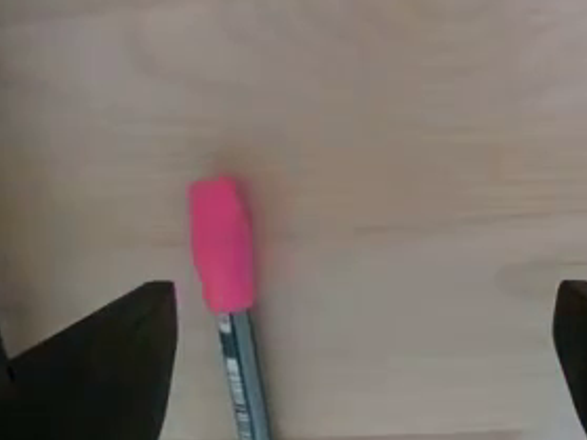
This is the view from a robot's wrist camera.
### Along whichever side is longest, how long is the pink eraser near (217, 213)?
A) 48 mm
B) 14 mm
C) 26 mm
D) 8 mm
C

### What distance is the pink eraser near (217, 213) from the camera at?
A) 130 mm
B) 284 mm
C) 192 mm
A

### Tell me how wide the pink eraser near (217, 213) is. (Unit: mm)
11 mm

